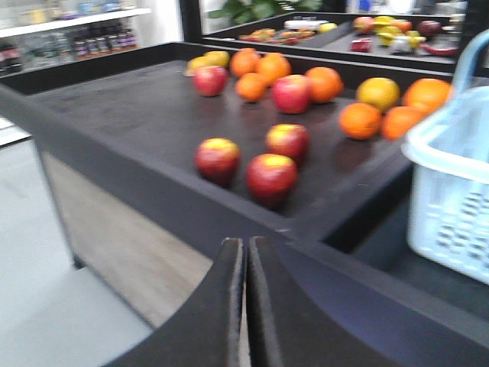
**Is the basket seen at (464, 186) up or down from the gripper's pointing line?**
Move down.

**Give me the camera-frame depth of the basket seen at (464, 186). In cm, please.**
The depth is 38.5 centimetres.

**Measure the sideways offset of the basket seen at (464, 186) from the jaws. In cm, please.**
Looks like 22.6 centimetres right.

